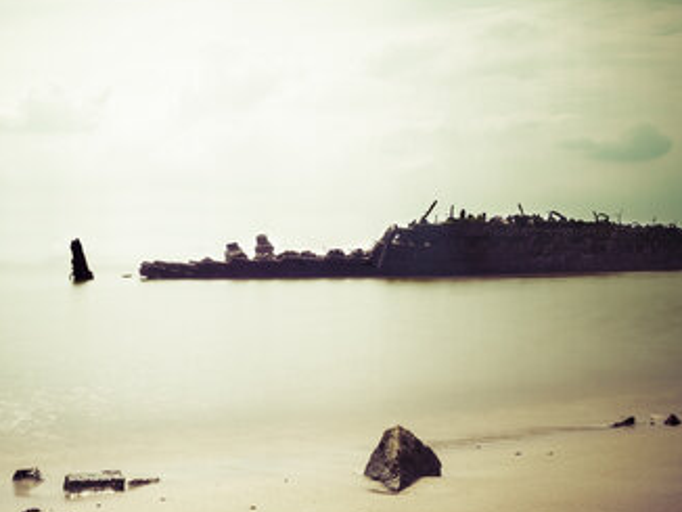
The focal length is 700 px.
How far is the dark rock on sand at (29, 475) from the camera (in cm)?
664.3
